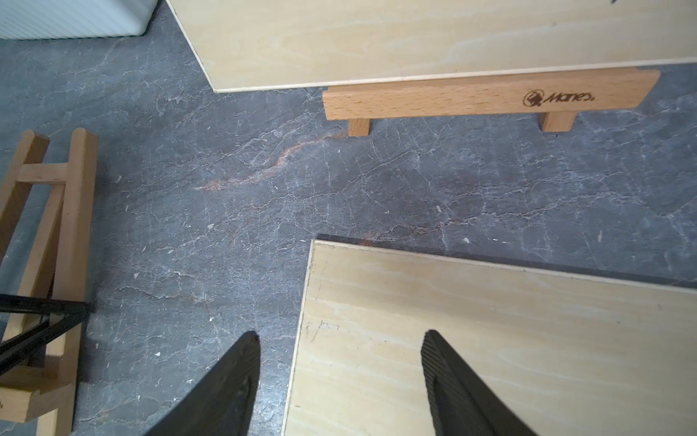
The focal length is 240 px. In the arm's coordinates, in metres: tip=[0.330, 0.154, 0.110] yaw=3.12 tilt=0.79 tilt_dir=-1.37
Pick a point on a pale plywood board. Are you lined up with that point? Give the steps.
Pale plywood board: pixel (582, 347)
Where the gripper would land if lowered vertically: (372, 323)
Gap right in the image ≈ 0.137 m
Gap up in the image ≈ -0.010 m
Image right, in the arm's axes = (cos(yaw), sin(yaw)) = (cos(3.12), sin(3.12)) = (-1.000, 0.022)
Image up, in the arm's axes = (-sin(yaw), cos(yaw)) = (-0.022, -1.000)
Move = gap right × image right + gap up × image up = 0.137 × (-1.000, 0.022) + (-0.010) × (-0.022, -1.000) = (-0.137, 0.013) m
Goal = tip + move = (0.330, 0.154) + (-0.137, 0.013) = (0.193, 0.167) m
Length of the move = √((-0.137)² + 0.013²) = 0.138 m
Lined up (within 0.02 m)? 0.138 ≥ 0.02, so no
